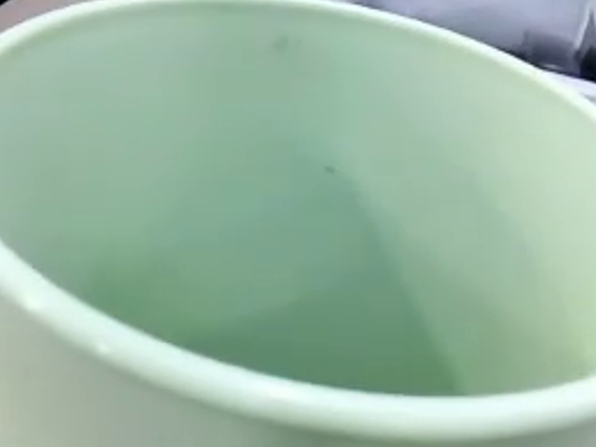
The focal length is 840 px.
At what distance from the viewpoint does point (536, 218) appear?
99 mm

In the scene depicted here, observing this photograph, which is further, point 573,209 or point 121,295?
point 121,295

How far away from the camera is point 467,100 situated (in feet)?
0.335

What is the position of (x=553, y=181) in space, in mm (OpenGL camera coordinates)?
(30, 5, -96)

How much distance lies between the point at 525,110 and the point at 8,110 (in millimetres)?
60

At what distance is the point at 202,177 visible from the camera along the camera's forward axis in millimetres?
111

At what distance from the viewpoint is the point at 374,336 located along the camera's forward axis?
12.2 centimetres

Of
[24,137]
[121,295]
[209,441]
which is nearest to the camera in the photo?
[209,441]

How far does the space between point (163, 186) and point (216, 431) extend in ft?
0.190

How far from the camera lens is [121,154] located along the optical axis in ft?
0.342

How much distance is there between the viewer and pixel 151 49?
10.0cm

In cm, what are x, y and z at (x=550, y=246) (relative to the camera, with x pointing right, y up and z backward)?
(3.0, -0.3, -9.8)

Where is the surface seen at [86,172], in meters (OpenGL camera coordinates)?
(-0.026, 0.007, -0.103)

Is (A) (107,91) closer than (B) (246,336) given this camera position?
Yes

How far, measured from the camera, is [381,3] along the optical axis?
0.534m

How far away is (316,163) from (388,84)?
1.5 centimetres

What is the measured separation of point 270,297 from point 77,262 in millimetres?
30

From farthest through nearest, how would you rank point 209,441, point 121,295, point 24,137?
point 121,295
point 24,137
point 209,441

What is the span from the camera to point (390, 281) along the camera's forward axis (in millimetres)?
117

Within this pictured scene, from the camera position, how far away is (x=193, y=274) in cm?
11.9

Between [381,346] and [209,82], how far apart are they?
0.151 ft

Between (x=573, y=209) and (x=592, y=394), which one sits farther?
(x=573, y=209)

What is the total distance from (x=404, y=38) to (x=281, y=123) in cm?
2.0
